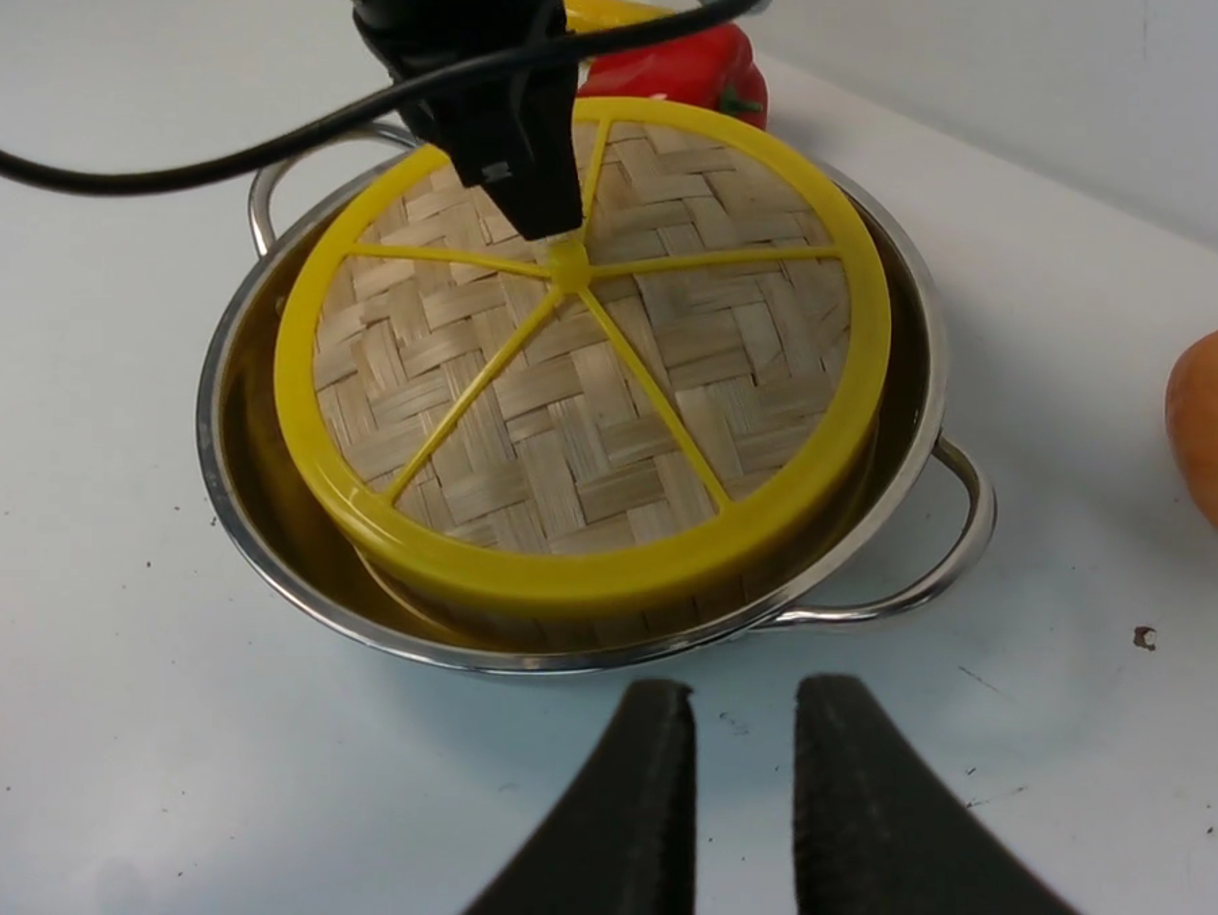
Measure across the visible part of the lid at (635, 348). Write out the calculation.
True size ≈ 22.1 cm
Opposite edges: (290, 452), (883, 274)
Size in the image = √((883 − 290)² + (452 − 274)²) = 619 px
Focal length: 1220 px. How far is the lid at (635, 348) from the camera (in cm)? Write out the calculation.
Distance from the camera = focal length × true size ÷ size in the image = 1220 × 22.1 ÷ 619 = 43.6 cm
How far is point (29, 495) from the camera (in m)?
0.537
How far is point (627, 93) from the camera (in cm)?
59.1
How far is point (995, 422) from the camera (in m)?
0.532
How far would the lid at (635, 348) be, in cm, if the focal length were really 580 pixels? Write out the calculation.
Distance from the camera = focal length × true size ÷ size in the image = 580 × 22.1 ÷ 619 = 20.7 cm
